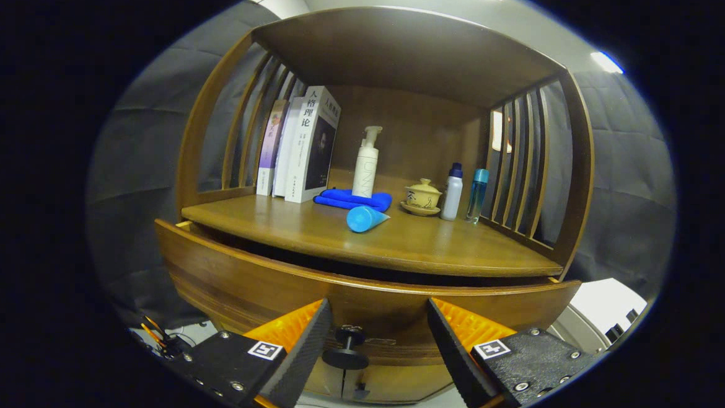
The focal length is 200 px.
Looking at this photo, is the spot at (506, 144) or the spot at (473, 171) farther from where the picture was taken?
The spot at (473, 171).
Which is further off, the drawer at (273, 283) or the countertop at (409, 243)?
The countertop.
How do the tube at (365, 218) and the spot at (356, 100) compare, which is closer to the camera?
The tube at (365, 218).
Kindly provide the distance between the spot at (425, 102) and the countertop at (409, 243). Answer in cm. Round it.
Approximately 46 cm.
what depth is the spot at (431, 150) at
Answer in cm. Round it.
Approximately 50 cm.
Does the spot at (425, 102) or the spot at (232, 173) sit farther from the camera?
The spot at (425, 102).
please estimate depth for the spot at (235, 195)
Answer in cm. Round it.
Approximately 34 cm.
